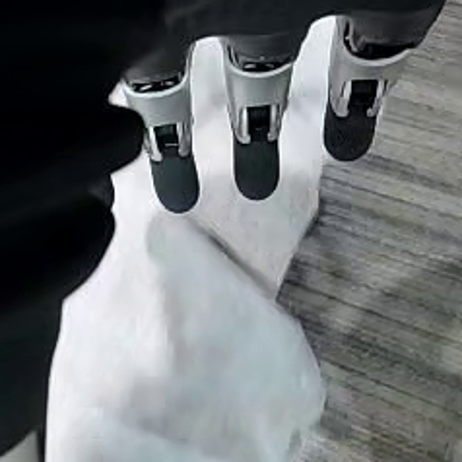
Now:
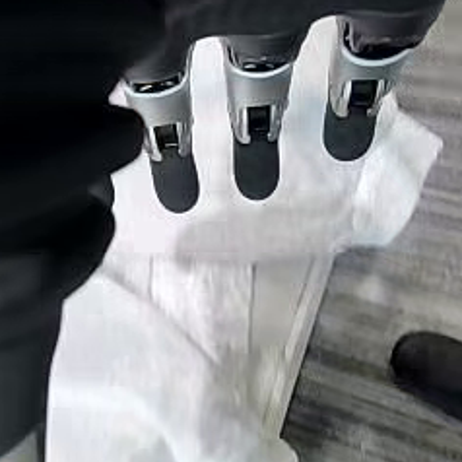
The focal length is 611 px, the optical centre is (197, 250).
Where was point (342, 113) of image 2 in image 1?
on the gripper
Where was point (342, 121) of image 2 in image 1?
on the gripper
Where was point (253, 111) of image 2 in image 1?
on the gripper
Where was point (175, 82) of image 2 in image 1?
on the gripper
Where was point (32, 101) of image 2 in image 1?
on the gripper
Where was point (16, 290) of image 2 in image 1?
on the gripper
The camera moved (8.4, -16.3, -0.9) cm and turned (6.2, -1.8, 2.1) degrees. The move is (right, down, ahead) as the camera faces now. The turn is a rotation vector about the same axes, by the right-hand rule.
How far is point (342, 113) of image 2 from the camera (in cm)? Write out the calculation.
In image 1: it moves with the camera, so can't triangulate
Depth ≈ 18.1 cm
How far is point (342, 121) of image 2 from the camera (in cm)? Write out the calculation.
In image 1: it moves with the camera, so can't triangulate
Depth ≈ 18.5 cm
